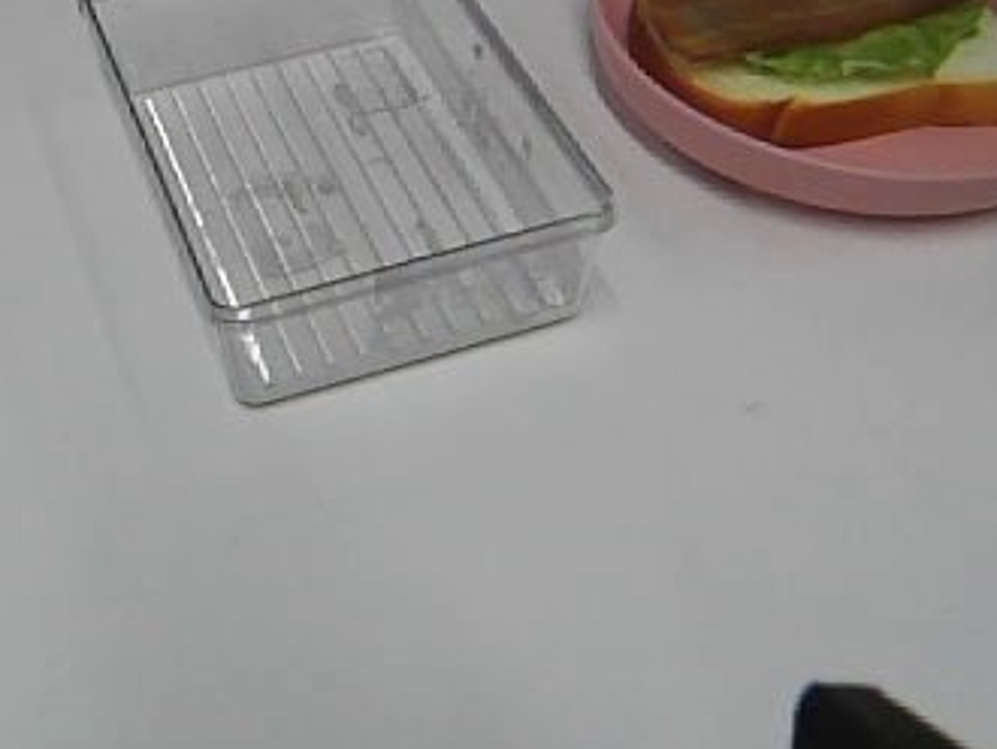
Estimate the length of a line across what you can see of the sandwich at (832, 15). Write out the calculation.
True size ≈ 13.1 cm
Opposite edges: (629, 34), (987, 1)
Size in pixels = √((987 - 629)² + (34 - 1)²) = 360 px
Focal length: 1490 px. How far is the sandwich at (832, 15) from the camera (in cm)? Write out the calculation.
Depth = focal length × true size / size in pixels = 1490 × 13.1 / 360 = 54.2 cm
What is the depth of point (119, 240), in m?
0.531
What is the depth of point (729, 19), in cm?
55.1
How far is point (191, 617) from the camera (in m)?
0.423
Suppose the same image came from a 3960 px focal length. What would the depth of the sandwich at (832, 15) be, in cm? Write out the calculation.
Depth = focal length × true size / size in pixels = 3960 × 13.1 / 360 = 144.1 cm
